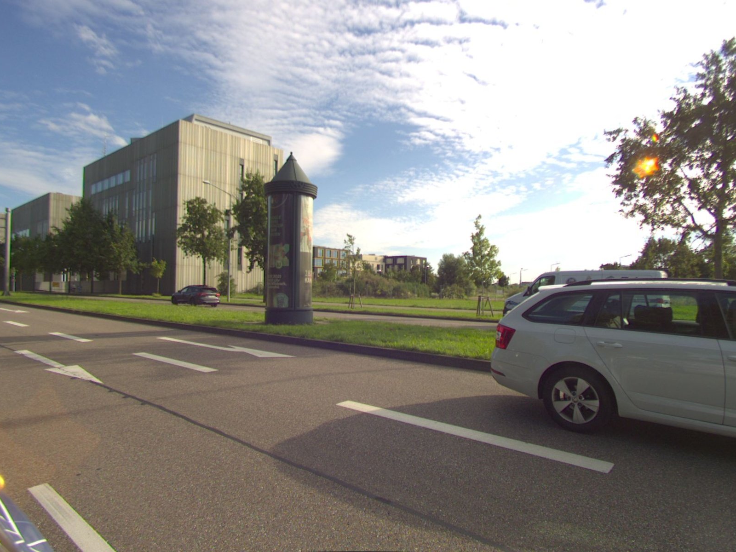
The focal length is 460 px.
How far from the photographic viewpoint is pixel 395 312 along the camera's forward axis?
30.2 m

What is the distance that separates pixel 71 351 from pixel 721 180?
74.1 ft

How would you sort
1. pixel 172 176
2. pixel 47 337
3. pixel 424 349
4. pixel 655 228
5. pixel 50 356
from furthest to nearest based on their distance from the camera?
pixel 172 176 → pixel 655 228 → pixel 47 337 → pixel 50 356 → pixel 424 349

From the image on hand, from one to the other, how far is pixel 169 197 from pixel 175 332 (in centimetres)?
5592

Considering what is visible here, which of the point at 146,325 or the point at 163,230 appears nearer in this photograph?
the point at 146,325

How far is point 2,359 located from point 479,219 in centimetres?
2083

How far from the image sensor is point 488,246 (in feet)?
79.9

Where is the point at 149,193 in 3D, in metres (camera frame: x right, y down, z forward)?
(-32.62, -11.98, 68.16)

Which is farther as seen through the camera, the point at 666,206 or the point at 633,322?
the point at 666,206

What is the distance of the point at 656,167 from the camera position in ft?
59.6

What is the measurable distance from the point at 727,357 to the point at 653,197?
18.6m

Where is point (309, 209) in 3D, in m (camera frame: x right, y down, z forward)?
(-1.84, -2.03, 14.45)

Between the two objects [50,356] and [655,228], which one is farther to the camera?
[655,228]

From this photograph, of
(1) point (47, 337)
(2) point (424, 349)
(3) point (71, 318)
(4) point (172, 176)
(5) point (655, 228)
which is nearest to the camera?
(2) point (424, 349)

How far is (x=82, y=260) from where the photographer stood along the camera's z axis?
61.0 m

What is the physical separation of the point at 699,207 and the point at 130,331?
72.1 ft

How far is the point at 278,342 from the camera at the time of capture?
11.0 meters

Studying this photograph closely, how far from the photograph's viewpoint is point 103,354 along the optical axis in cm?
936

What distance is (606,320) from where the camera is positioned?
4.60 metres

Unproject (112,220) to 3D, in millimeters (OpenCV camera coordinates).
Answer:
(-36516, -7738, 64907)

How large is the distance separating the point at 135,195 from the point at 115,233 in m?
17.1

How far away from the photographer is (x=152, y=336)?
12.6m

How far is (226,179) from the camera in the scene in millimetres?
67671
